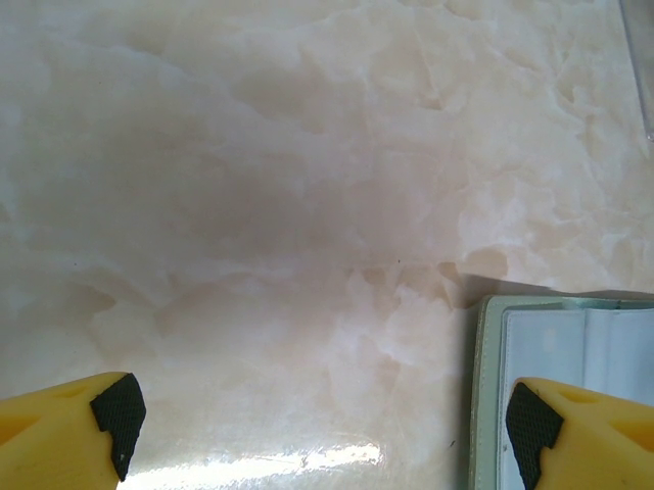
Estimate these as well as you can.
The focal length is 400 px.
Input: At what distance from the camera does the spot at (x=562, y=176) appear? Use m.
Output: 0.200
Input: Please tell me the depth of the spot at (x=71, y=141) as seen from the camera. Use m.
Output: 0.116
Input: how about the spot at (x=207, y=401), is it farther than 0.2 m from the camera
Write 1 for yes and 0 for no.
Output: 0
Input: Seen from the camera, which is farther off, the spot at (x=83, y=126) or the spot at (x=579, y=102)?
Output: spot at (x=579, y=102)
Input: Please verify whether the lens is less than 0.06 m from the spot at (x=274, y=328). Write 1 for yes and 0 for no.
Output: 0
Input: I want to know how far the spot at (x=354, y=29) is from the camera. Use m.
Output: 0.153
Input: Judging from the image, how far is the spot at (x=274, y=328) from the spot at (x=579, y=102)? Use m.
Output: 0.193
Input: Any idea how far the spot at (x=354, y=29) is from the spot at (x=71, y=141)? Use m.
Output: 0.107
